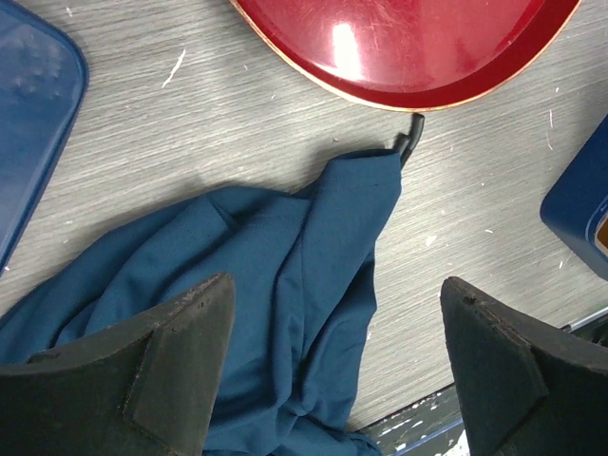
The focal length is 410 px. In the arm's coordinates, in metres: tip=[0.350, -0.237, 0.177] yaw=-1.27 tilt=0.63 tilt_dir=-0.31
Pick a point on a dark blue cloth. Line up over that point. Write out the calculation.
Dark blue cloth: at (291, 241)
Going straight down, the gripper lands at: (251, 181)
Error right in the image ≈ 0.019 m
Error up in the image ≈ -0.038 m
Image right, in the arm's axes = (cos(yaw), sin(yaw)) = (cos(-1.27), sin(-1.27)) = (0.296, -0.955)
Image up, in the arm's axes = (-sin(yaw), cos(yaw)) = (0.955, 0.296)
Move = error right × image right + error up × image up = 0.019 × (0.296, -0.955) + (-0.038) × (0.955, 0.296) = (-0.031, -0.029) m
New position = tip + move = (0.350, -0.237) + (-0.031, -0.029) = (0.319, -0.266) m
Distance to move = √((-0.031)² + (-0.029)²) = 0.042 m
Lined up before moving (within 0.02 m)? 0.042 ≥ 0.02, so no
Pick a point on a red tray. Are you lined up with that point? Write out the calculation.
Red tray: at (403, 54)
Going straight down, the gripper lands at: (251, 181)
Error right in the image ≈ 0.112 m
Error up in the image ≈ 0.083 m
Image right, in the arm's axes = (cos(yaw), sin(yaw)) = (cos(-1.27), sin(-1.27)) = (0.296, -0.955)
Image up, in the arm's axes = (-sin(yaw), cos(yaw)) = (0.955, 0.296)
Move = error right × image right + error up × image up = 0.112 × (0.296, -0.955) + 0.083 × (0.955, 0.296) = (0.112, -0.082) m
New position = tip + move = (0.350, -0.237) + (0.112, -0.082) = (0.462, -0.319) m
Distance to move = √(0.112² + (-0.082)²) = 0.139 m
Lined up (within 0.02 m)? 0.139 ≥ 0.02, so no
